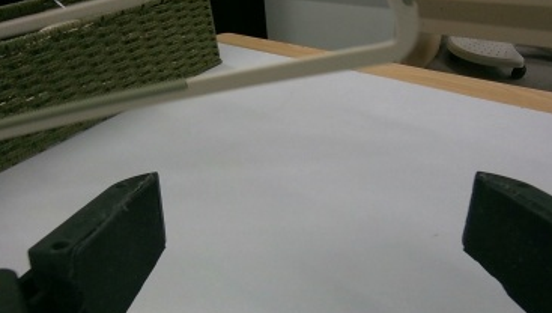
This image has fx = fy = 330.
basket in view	Y.
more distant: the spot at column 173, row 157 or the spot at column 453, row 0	spot at column 453, row 0
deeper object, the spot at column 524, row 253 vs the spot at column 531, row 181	spot at column 531, row 181
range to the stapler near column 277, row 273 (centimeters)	Can't see any stapler.
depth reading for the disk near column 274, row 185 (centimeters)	Disk not found.
